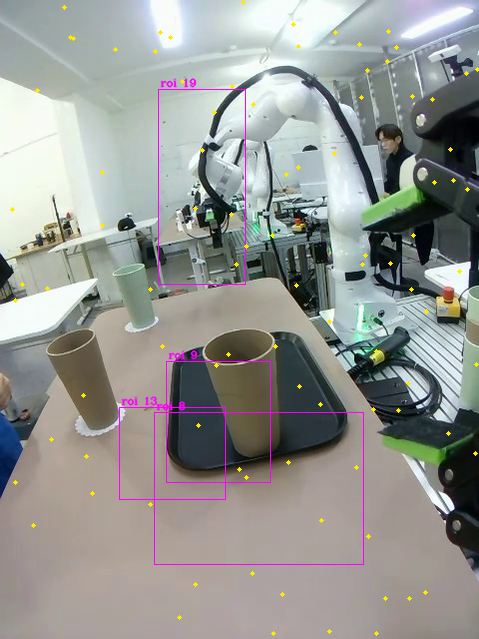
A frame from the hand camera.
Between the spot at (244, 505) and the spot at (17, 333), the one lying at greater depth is the spot at (17, 333).
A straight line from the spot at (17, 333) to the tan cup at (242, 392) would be 96 cm long.
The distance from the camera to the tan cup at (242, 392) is 41 cm.
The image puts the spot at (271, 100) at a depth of 84 cm.
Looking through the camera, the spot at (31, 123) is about 292 cm away.
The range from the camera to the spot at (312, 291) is 299 cm.
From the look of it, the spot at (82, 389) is 51 cm from the camera.
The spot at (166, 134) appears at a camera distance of 388 cm.
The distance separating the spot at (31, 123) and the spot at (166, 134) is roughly 162 cm.
